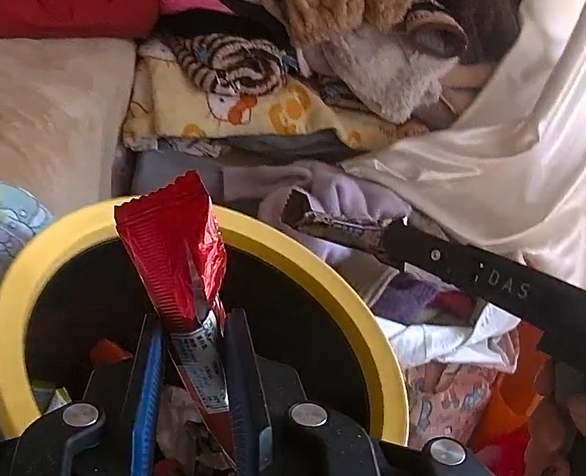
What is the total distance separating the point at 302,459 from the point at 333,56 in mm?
873

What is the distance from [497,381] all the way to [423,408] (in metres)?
0.194

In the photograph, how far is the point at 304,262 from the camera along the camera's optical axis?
371 mm

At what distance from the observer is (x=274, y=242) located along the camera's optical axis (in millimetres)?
373

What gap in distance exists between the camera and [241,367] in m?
0.094

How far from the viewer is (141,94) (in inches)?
31.83

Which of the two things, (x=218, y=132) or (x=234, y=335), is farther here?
(x=218, y=132)

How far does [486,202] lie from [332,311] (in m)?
0.566

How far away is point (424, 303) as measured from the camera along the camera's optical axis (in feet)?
1.939

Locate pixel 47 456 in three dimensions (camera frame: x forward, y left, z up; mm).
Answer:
(58, 37, -36)

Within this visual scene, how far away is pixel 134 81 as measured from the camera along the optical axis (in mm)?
813

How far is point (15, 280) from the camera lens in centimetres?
21.4

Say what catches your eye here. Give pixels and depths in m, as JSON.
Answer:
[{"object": "red wrapper", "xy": [179, 264], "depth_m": 0.112}, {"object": "yellow-rimmed bin", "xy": [12, 313], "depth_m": 0.199}]

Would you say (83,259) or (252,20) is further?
(252,20)

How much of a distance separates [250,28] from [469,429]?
84.8 cm

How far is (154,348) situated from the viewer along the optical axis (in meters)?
0.099

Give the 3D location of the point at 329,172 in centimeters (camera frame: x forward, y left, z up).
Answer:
(75.7, -6.3, 10.9)

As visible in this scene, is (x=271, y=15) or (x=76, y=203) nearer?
(x=76, y=203)
